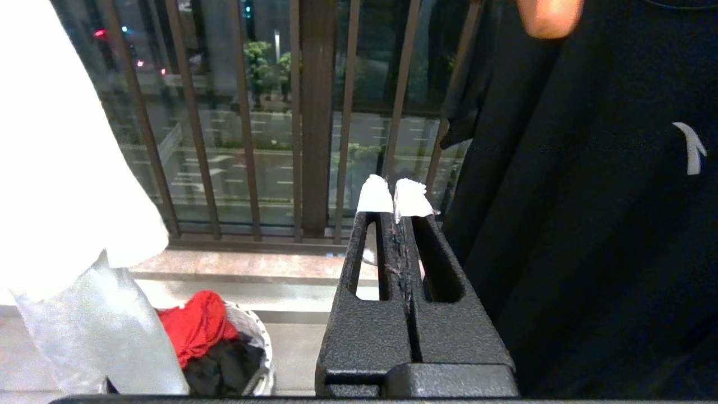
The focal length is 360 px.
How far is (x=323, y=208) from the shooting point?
3.648 feet

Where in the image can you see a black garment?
(589, 196)

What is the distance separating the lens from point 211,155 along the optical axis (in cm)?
102.9

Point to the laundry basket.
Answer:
[266, 362]

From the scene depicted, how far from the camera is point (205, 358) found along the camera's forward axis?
82.7 cm

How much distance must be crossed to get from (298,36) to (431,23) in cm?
29.2

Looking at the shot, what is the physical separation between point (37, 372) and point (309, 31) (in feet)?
4.297

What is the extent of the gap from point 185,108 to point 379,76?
0.506 m

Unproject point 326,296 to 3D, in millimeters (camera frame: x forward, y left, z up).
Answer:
(1187, 108, -312)

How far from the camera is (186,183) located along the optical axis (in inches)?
43.05

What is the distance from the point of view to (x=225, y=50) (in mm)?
839

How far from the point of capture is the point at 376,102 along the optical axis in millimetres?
906

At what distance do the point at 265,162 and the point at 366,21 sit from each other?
1.550 feet

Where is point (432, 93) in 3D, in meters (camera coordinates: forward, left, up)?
(0.891, -0.180, 0.265)

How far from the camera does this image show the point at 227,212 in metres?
1.160

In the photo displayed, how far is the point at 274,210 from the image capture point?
1151mm
